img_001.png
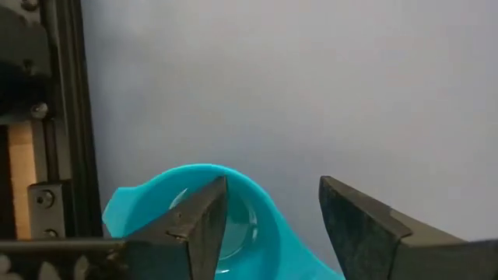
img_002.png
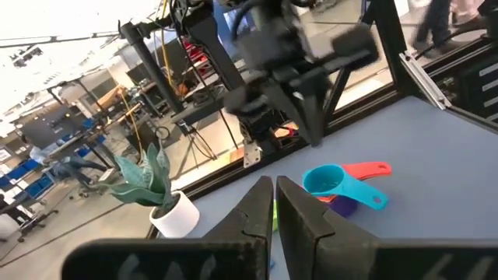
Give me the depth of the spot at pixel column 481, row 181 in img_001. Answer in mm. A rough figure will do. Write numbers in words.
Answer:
One hundred forty-six millimetres.
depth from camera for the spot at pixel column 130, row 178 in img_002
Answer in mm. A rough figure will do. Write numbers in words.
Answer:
Five hundred forty-seven millimetres.
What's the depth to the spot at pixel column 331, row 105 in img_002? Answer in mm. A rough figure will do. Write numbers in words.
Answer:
Six hundred two millimetres.
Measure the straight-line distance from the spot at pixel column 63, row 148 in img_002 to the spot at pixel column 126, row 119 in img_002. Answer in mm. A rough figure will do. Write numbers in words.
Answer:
One thousand fifty-seven millimetres.
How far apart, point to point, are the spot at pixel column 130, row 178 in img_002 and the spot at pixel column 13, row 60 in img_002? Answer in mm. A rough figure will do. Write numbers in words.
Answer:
Four thousand nine hundred ninety-four millimetres.
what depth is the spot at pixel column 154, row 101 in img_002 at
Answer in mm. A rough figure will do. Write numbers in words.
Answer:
Four thousand six hundred twelve millimetres.
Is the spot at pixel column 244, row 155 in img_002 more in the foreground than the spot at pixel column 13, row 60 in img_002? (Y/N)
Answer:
Y.
